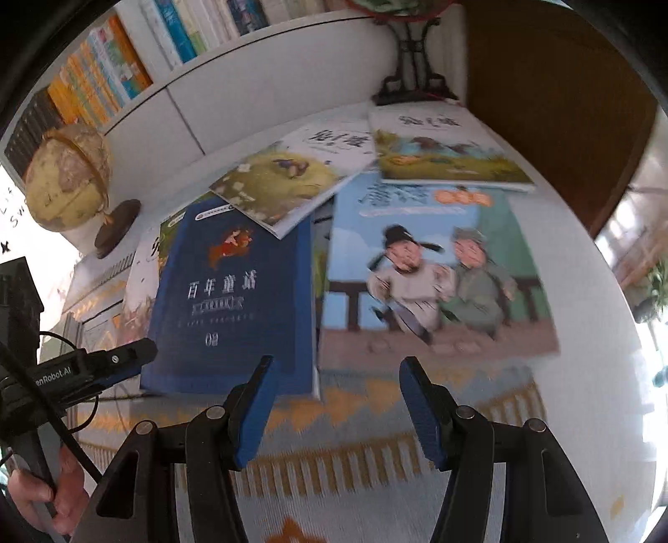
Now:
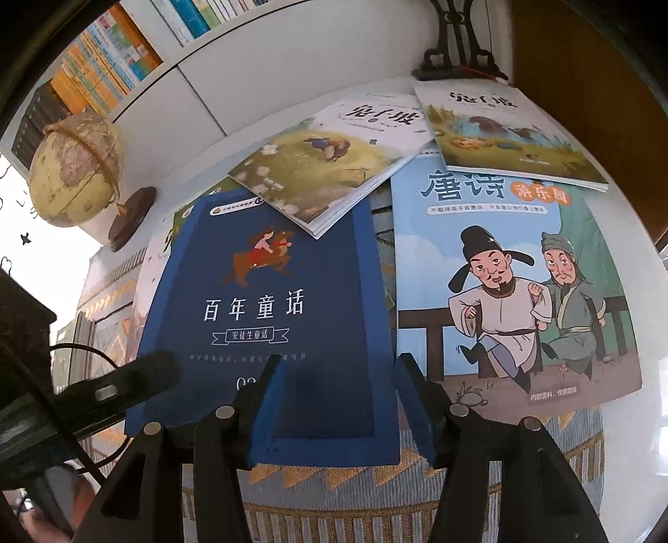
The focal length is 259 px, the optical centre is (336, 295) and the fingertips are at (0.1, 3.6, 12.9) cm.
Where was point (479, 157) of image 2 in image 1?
[411, 171]
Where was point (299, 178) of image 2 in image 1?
[267, 192]
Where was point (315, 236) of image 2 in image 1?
[278, 236]
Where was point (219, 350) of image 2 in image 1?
[196, 317]
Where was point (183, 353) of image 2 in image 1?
[172, 324]
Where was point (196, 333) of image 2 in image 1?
[182, 307]
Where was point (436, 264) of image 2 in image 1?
[361, 251]
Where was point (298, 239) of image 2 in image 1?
[256, 235]
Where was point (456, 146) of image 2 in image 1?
[394, 163]
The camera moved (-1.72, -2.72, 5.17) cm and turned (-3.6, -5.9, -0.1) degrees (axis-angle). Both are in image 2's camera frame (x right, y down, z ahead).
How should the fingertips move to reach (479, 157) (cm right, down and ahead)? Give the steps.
In image 1: (411, 171)
Lens distortion: too large to triangulate
Estimated depth ≈ 15.7 cm
Right of the camera ≈ 11.0 cm
Down from the camera ≈ -10.7 cm
From the fingertips = (right, down, depth) − fingertips = (11.0, -10.7, 15.7) − (0.1, 3.6, 12.9) = (10.9, -14.3, 2.8) cm
Between the fingers? no
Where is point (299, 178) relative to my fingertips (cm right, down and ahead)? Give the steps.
In image 1: (267, 192)
Lens distortion: small
With the camera's turn undone = (267, 192) rotated by (3.6, 5.9, 0.1) degrees = (294, 175)
Disparity in x = 294 − 299 = -5 px, too small to triangulate
Estimated depth ≈ 20.0 cm
Right of the camera ≈ -3.1 cm
Down from the camera ≈ -9.8 cm
From the fingertips = (right, down, depth) − fingertips = (-3.1, -9.8, 20.0) − (0.1, 3.6, 12.9) = (-3.2, -13.4, 7.1) cm
Between the fingers? no
